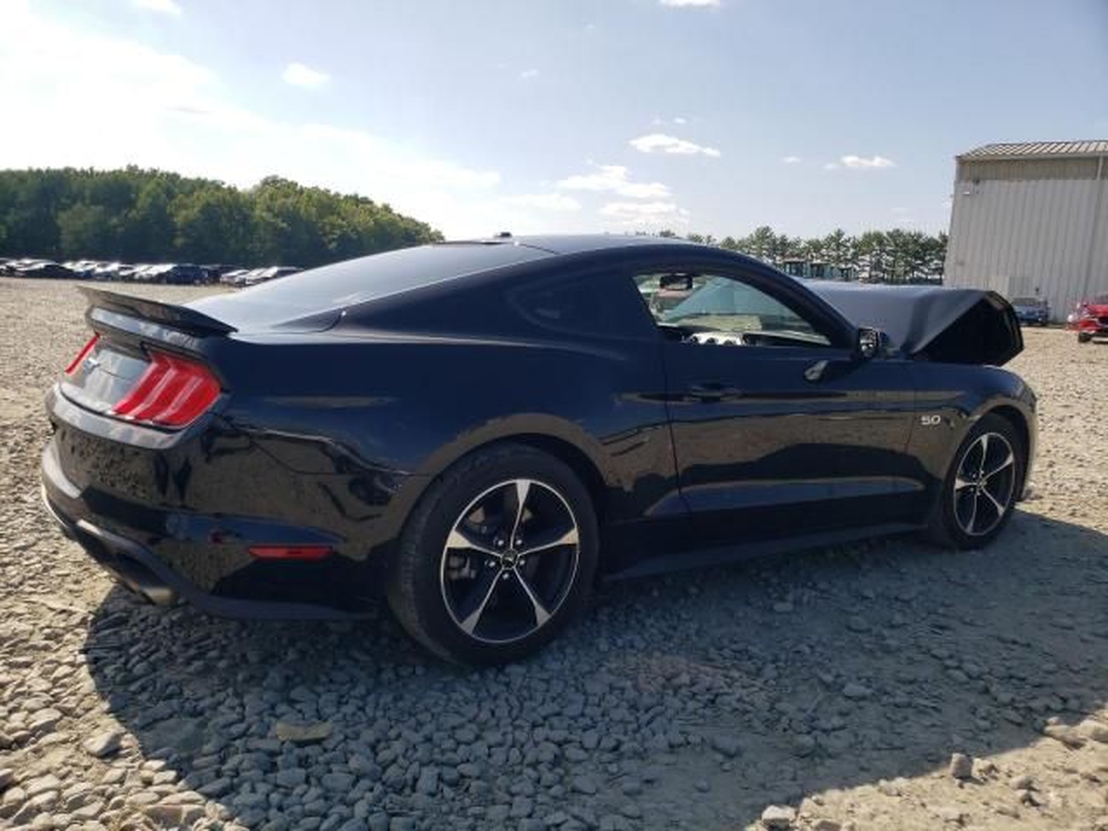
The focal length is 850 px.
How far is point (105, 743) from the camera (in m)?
2.379
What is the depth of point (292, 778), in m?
2.285
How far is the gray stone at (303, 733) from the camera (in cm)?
249.8
